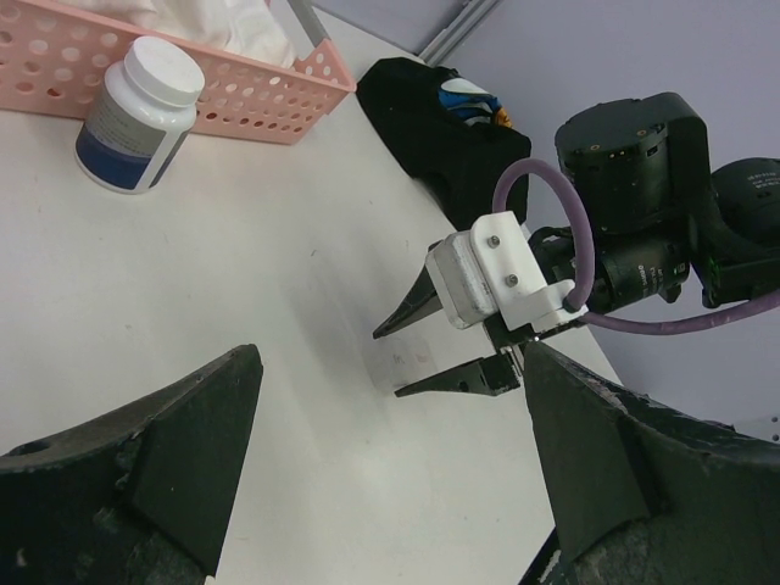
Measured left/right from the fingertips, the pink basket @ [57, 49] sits 17.7 centimeters to the left.
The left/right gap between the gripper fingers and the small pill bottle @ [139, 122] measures 13.8 centimeters to the left.
